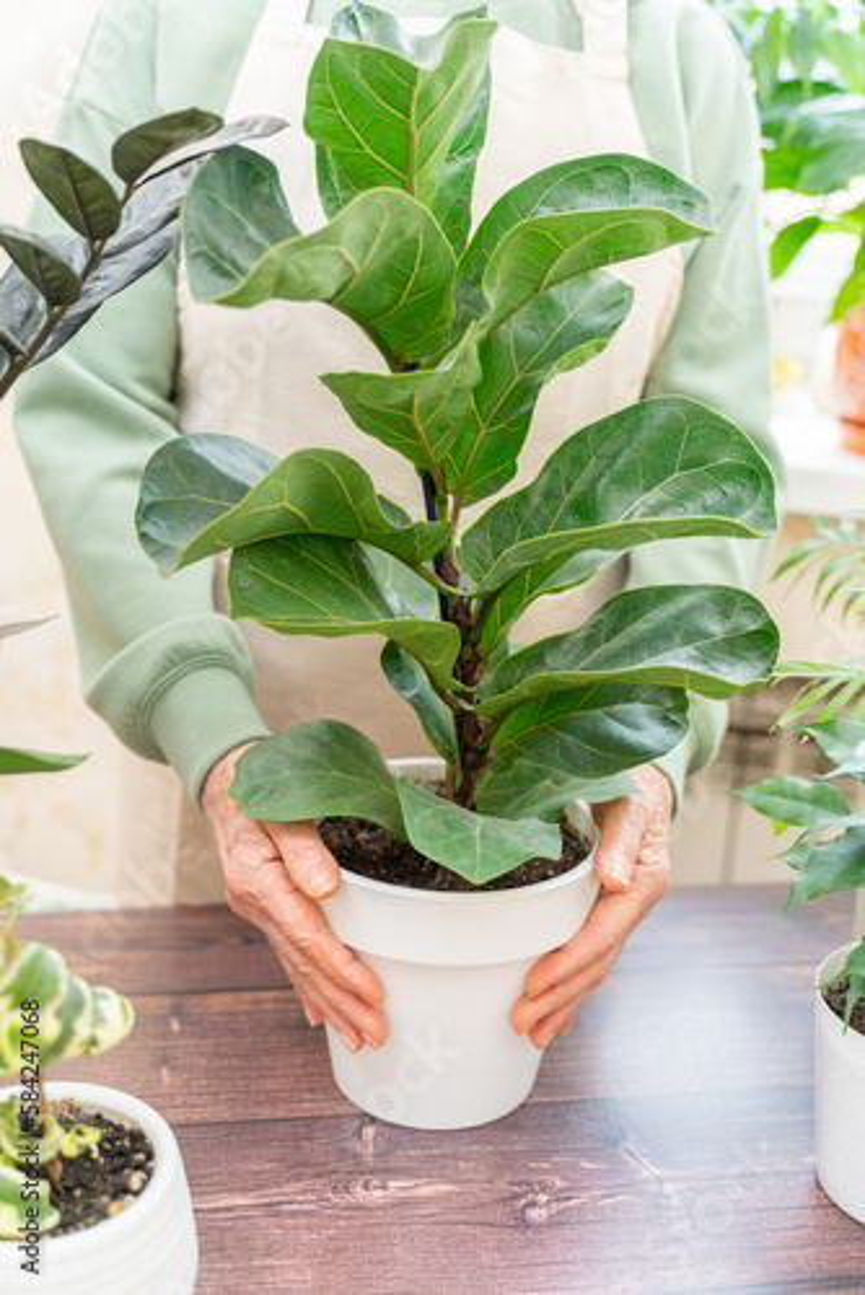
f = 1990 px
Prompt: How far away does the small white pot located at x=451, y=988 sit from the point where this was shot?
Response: 114.3 cm

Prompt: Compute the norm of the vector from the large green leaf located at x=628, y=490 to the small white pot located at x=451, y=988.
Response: 30.4 cm

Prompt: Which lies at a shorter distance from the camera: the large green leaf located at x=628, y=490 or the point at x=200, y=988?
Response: the large green leaf located at x=628, y=490

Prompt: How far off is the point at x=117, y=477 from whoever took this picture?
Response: 138.3 cm

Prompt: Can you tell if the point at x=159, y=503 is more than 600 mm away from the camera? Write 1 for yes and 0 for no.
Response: 1

